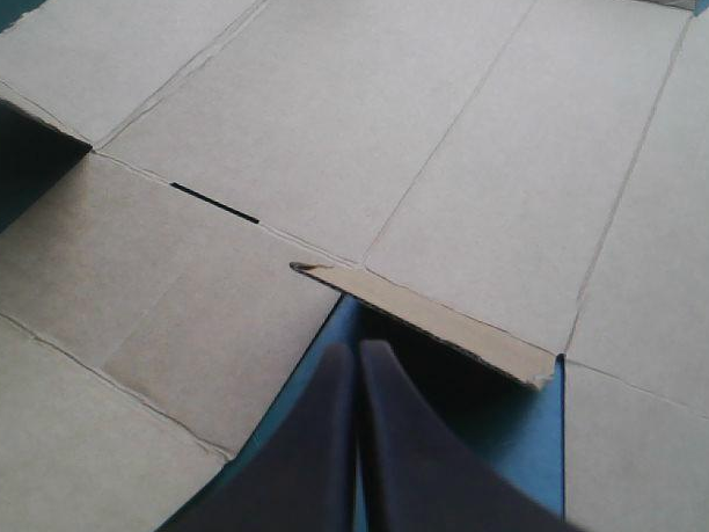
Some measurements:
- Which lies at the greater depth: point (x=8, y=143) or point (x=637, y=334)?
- point (x=8, y=143)
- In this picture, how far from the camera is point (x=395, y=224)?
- 0.296 meters
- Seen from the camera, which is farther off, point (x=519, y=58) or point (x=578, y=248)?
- point (x=519, y=58)
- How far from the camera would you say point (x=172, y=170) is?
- 0.328 meters
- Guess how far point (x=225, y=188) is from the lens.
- 0.318 meters
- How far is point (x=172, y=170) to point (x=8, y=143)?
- 0.111 meters
